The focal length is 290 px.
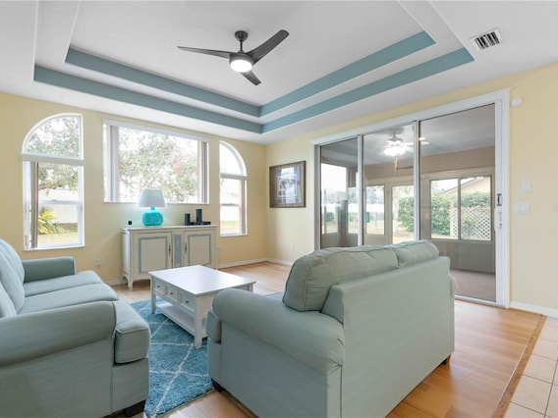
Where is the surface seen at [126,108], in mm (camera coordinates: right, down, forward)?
(-2087, -1377, 3941)

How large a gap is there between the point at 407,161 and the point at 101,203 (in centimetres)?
432

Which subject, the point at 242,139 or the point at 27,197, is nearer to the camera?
the point at 27,197

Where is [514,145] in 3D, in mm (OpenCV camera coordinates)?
(2500, -675, 3139)

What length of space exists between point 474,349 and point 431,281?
39.2 inches

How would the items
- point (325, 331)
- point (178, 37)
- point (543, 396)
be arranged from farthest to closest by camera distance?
point (178, 37) > point (543, 396) > point (325, 331)

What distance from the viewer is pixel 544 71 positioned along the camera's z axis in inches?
117

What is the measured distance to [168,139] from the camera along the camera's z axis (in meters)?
4.87

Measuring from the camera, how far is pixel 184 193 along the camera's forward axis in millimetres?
5070

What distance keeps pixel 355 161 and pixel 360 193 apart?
53 centimetres

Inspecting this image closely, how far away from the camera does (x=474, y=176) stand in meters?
3.43

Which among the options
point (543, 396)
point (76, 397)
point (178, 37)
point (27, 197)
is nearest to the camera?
point (76, 397)

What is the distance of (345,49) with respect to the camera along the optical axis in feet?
10.4

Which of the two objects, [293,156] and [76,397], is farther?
[293,156]

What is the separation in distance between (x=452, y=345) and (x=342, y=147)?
348 cm

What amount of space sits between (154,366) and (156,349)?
9.8 inches

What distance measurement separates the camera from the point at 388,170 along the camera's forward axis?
4207mm

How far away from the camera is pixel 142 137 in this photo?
4576 mm

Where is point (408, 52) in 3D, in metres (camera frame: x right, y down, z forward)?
(1.32, -1.61, 3.01)

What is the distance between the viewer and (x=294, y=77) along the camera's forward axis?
3802 millimetres

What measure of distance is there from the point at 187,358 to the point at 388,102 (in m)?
3.71

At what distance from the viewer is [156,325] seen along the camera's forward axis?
2.65 m

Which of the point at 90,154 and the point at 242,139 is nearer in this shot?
the point at 90,154
